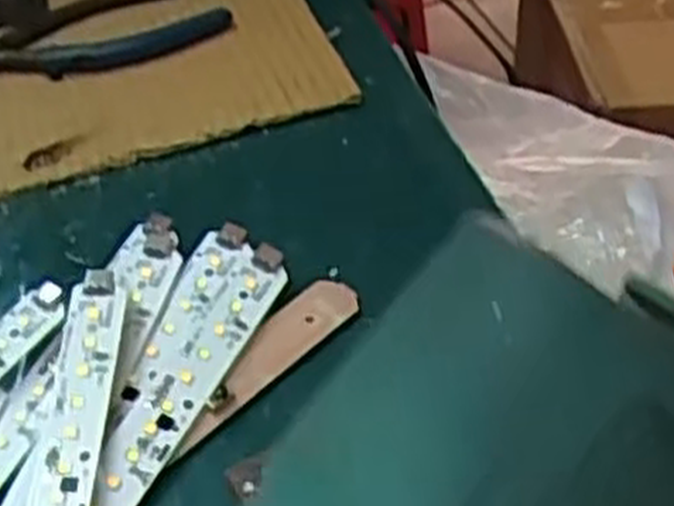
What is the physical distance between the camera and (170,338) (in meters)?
0.349

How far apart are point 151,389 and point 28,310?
48 mm

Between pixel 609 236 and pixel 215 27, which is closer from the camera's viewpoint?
pixel 215 27

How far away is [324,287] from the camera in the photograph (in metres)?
0.368

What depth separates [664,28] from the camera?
105.0cm

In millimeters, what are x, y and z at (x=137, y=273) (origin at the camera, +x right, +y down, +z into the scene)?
(-64, 7, 363)

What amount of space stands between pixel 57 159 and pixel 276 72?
93 millimetres

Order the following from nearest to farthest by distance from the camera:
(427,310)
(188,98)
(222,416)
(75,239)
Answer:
(427,310)
(222,416)
(75,239)
(188,98)

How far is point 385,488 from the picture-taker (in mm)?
123

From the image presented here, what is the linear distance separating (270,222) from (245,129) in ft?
0.206

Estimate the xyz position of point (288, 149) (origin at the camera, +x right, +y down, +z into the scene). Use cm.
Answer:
(-1.8, -3.9, 42.1)

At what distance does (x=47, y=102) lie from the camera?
17.49 inches

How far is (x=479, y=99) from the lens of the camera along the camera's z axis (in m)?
0.725

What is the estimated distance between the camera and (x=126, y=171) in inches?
16.53

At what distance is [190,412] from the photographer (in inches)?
13.04

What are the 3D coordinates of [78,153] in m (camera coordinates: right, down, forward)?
(-0.097, -0.037, 0.421)

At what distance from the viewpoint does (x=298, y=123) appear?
43.3cm

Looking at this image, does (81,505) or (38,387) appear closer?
(81,505)

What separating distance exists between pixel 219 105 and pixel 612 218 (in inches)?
12.40

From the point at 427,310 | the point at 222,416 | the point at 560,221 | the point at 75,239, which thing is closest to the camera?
the point at 427,310

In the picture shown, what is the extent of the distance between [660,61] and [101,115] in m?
0.763

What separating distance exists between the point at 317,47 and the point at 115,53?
8.2 cm
